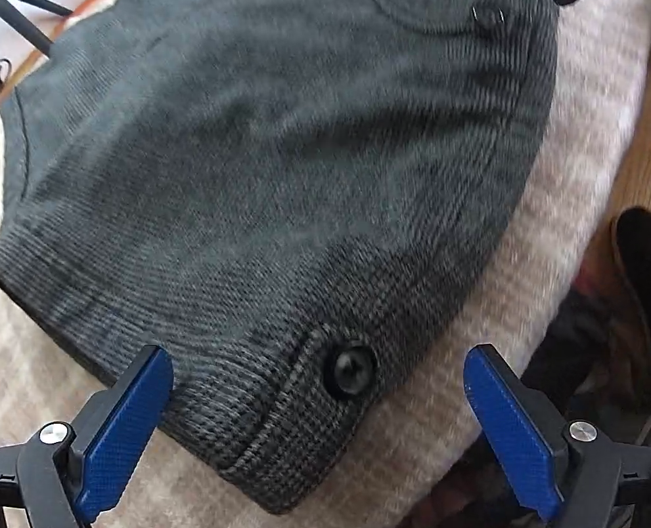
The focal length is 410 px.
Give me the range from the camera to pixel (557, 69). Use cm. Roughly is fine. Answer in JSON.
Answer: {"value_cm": 18}
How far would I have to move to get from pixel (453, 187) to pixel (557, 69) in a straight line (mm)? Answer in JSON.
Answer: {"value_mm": 120}
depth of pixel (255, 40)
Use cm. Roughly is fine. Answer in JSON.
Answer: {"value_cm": 21}
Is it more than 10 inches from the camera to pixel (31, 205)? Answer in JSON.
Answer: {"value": false}
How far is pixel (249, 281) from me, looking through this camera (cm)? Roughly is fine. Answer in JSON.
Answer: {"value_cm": 14}
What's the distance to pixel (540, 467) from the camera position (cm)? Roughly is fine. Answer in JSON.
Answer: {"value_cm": 6}
